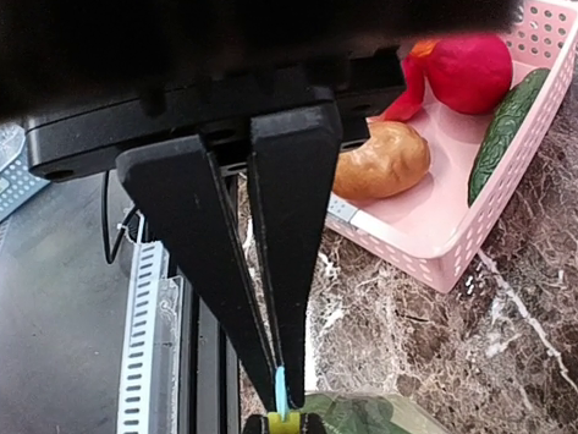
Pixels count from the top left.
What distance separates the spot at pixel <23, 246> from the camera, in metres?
Close to 0.558 metres.

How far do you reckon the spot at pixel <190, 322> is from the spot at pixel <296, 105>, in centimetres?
Estimated: 31.5 centimetres.

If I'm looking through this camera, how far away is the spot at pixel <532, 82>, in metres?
Estimated at 0.307 metres.

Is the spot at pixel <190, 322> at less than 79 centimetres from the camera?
yes

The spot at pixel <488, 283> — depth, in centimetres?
Somewhere near 28.0 centimetres.

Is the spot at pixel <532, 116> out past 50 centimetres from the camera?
no

